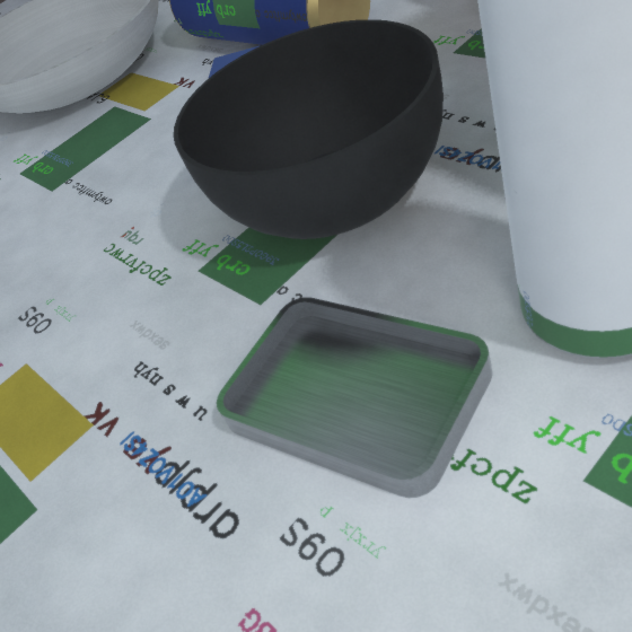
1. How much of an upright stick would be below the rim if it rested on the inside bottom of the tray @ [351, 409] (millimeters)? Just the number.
8
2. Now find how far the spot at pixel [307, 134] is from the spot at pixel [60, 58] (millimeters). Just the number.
290
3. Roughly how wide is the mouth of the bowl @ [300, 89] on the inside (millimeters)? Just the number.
109
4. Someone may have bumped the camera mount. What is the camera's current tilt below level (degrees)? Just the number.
43
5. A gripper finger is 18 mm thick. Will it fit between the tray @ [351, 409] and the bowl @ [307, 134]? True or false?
true
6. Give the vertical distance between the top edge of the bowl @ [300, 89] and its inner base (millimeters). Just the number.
51
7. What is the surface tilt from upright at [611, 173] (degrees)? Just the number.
0
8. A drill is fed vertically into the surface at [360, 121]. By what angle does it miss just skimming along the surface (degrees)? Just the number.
41
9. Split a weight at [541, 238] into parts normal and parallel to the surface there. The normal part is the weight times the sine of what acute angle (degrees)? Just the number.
0
